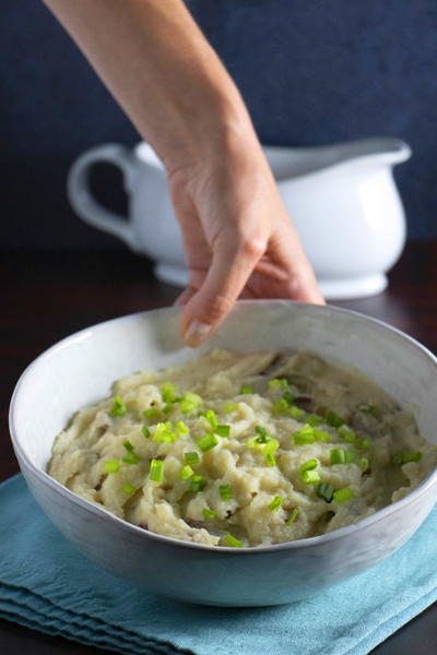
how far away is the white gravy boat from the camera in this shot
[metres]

0.869

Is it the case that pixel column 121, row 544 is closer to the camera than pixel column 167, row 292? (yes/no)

yes

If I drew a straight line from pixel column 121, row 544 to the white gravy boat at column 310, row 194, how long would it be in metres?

0.343

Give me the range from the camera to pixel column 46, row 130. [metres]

0.964

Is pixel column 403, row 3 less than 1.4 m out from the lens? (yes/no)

yes

